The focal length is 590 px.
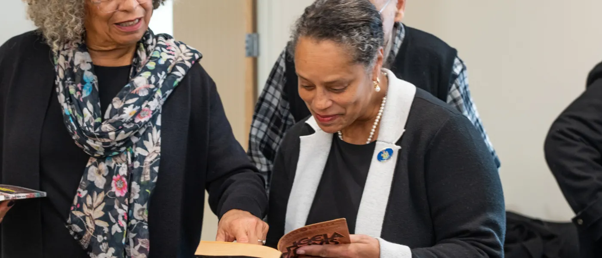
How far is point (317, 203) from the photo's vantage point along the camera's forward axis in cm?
159

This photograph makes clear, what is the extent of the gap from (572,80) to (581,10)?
360 mm

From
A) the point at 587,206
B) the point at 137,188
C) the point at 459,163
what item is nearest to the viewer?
the point at 459,163

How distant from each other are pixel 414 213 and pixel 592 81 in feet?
3.76

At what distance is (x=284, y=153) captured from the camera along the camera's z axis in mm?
1709

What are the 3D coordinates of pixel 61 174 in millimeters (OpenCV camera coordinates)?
(-662, 126, 1635)

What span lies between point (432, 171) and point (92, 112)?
3.02ft

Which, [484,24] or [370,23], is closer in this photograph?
[370,23]

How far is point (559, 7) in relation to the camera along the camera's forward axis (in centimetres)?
316

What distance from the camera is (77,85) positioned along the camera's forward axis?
1633 millimetres

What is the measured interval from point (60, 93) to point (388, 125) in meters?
0.90

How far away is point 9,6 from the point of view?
82.2 inches

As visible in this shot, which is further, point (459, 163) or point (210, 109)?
point (210, 109)

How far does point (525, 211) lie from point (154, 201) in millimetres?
2335

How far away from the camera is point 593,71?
2.17m

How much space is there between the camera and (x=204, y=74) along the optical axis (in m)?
1.81

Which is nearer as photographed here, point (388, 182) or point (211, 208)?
point (388, 182)

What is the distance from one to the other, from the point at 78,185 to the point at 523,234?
7.04ft

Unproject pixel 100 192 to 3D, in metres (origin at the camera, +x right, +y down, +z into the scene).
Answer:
(-0.55, 0.17, 1.63)

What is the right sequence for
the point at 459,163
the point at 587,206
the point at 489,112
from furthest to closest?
the point at 489,112
the point at 587,206
the point at 459,163

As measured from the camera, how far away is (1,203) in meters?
1.50

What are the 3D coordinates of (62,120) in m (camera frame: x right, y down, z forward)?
(-0.67, -0.02, 1.65)

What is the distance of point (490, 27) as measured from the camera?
3.45 meters
